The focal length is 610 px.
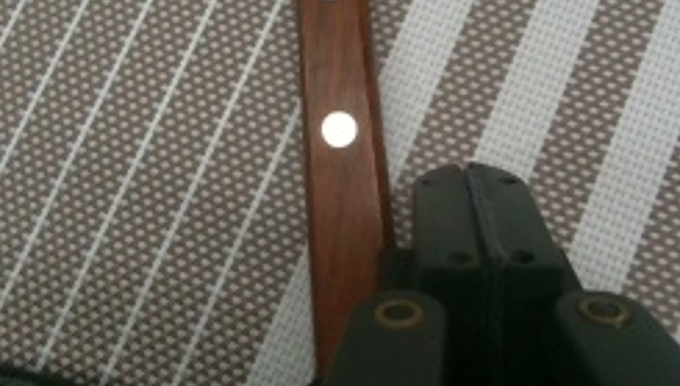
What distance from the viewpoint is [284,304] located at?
11.3 centimetres

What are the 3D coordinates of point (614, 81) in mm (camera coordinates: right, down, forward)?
(52, -21, 108)

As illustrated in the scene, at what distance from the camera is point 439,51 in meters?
0.115

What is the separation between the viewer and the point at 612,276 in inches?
4.10

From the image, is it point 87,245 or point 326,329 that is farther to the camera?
point 87,245

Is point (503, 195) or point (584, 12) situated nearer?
point (503, 195)

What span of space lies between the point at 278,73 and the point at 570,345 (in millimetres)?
78

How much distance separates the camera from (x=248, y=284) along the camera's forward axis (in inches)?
4.52

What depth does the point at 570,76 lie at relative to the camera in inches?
4.33

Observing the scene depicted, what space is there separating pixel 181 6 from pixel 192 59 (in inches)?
0.46

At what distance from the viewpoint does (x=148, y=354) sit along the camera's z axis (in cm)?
11.6

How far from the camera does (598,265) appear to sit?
105 millimetres

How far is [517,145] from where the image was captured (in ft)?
0.361

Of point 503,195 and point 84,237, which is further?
point 84,237

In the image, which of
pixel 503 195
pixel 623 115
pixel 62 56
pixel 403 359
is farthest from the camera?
pixel 62 56

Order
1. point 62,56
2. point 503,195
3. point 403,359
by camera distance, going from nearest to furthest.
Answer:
1. point 403,359
2. point 503,195
3. point 62,56

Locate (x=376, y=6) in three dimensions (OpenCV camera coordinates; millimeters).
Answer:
(7, -37, 118)

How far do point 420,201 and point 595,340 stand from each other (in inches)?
1.24

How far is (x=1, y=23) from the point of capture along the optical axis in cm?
13.1

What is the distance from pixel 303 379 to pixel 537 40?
0.077 meters

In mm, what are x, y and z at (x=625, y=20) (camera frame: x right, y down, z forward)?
(55, -33, 110)

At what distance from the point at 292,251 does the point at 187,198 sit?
2.3 centimetres
